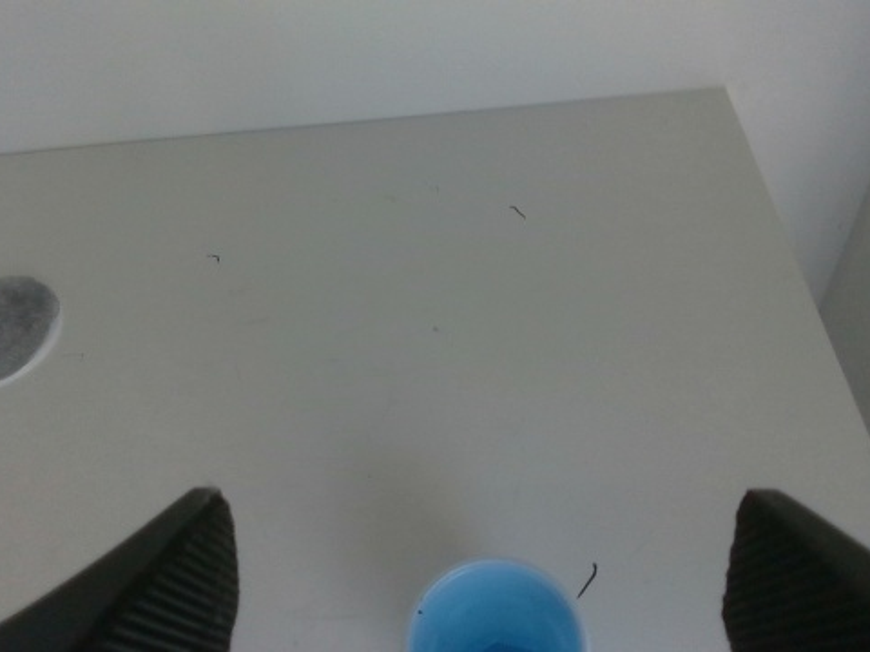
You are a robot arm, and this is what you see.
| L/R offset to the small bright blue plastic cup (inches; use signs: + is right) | 0.6 |
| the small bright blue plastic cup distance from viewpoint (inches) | 14.3 |
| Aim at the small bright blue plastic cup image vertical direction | down |
